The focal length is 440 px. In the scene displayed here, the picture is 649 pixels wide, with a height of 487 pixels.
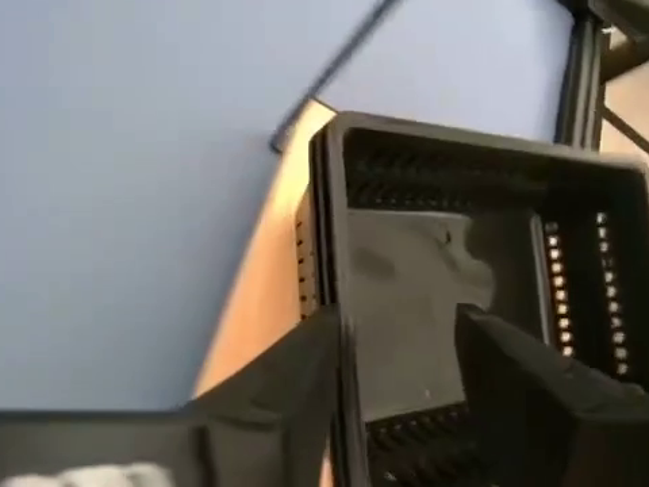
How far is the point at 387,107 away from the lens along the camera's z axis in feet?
0.882

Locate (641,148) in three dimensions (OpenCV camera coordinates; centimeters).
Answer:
(155.2, -46.6, 203.2)

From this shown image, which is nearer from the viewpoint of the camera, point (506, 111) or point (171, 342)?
point (171, 342)

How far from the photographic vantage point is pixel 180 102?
21.6 centimetres

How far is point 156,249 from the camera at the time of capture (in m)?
0.199

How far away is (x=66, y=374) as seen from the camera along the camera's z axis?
0.177 m

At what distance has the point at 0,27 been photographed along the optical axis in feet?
0.622

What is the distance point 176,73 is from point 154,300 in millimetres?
110

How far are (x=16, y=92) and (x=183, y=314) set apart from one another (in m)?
0.114

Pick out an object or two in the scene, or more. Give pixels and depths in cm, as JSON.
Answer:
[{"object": "black perforated plastic basket", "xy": [487, 271], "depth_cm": 20.9}]

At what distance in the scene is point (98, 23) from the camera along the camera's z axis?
206 millimetres

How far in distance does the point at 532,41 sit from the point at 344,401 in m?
0.351

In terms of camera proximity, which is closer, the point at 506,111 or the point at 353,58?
the point at 353,58

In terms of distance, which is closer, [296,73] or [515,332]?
[515,332]

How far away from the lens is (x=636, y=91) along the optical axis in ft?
6.764

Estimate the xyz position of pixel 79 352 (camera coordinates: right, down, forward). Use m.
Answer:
(-0.098, 0.044, 0.180)

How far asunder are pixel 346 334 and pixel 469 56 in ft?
0.882

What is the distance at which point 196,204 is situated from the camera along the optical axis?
0.210 metres
